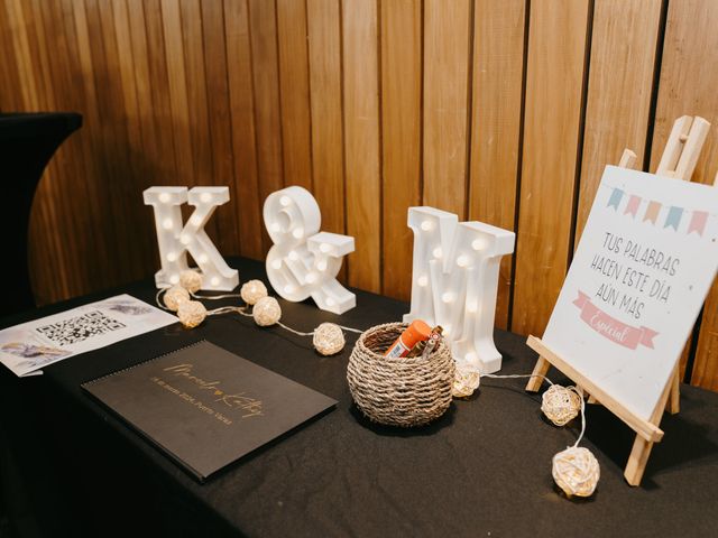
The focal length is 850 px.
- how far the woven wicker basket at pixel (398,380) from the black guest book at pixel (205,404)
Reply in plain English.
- The straight-line distance between the woven wicker basket at pixel (398,380) and the black guest book at pixel (205,404) is 0.27 m.
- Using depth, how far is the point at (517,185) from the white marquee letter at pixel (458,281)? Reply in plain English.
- The straight-line distance between the point at (517,185) and the white marquee letter at pixel (458,281) is 0.20 m.
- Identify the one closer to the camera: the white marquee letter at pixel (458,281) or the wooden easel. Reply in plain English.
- Comparing the white marquee letter at pixel (458,281) and the wooden easel, the smaller distance from the camera belongs to the wooden easel.
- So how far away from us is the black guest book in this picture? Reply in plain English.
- Along the camera's viewing axis, the black guest book is 1.12 m out.
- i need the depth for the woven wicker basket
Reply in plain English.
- The woven wicker basket sits 1.03 m from the camera.
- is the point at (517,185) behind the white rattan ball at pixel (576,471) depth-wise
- yes
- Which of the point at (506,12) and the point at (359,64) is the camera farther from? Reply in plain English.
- Comparing the point at (506,12) with the point at (359,64), the object at greater depth is the point at (359,64).
